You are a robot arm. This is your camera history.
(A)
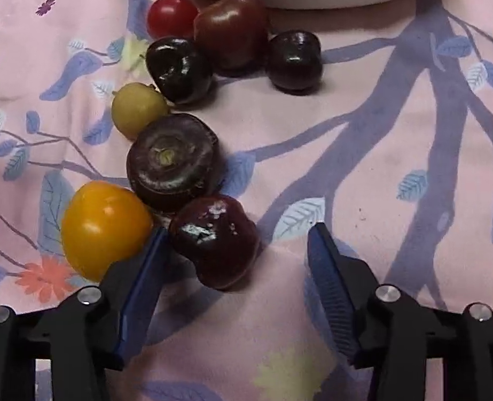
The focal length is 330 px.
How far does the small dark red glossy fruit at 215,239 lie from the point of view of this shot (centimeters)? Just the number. 11
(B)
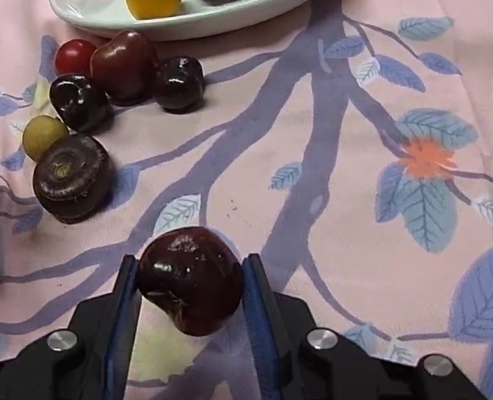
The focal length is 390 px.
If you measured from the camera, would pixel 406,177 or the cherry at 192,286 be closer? cherry at 192,286
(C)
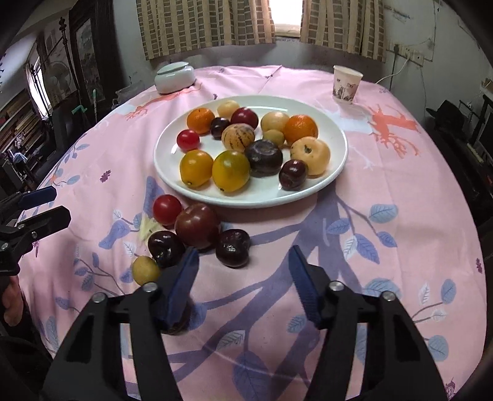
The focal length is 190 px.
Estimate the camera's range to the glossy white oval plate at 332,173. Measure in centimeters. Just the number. 17
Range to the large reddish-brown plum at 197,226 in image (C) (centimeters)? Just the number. 15
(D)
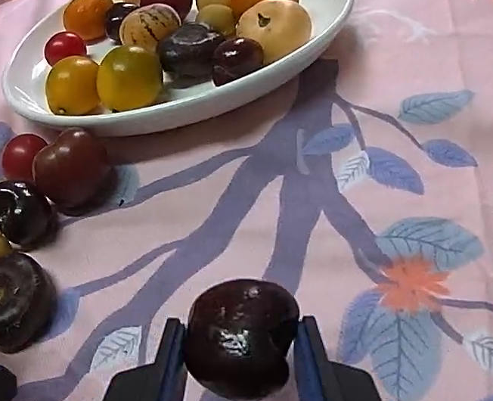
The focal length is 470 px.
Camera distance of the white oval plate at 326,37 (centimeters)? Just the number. 24
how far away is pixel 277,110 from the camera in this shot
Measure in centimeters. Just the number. 25
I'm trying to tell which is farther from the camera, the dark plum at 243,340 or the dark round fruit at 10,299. dark round fruit
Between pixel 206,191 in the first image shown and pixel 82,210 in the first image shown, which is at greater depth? pixel 206,191 in the first image shown
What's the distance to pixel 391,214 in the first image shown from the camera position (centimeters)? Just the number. 13
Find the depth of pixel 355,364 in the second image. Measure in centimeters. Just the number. 7
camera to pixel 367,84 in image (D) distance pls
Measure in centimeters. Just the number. 25
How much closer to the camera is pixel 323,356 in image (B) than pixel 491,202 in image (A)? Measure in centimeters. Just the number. 4
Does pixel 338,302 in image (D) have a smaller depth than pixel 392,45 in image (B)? Yep
